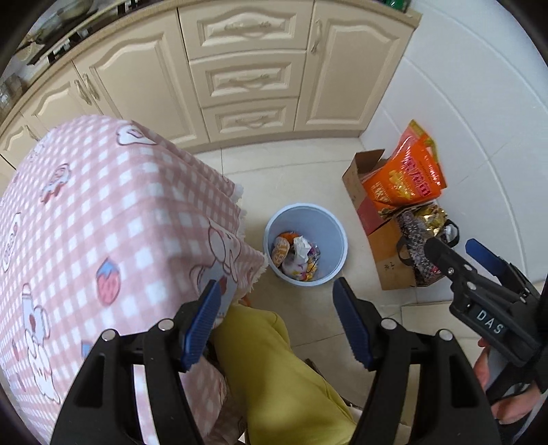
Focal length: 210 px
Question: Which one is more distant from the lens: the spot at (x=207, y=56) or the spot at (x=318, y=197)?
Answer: the spot at (x=318, y=197)

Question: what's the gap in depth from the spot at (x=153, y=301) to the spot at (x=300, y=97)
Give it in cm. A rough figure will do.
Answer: around 64 centimetres

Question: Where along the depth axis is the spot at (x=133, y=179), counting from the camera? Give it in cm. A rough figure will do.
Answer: around 13 centimetres

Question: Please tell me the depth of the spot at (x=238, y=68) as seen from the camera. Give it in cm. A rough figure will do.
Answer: around 57 centimetres

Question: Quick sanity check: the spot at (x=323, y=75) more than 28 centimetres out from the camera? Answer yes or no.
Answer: yes

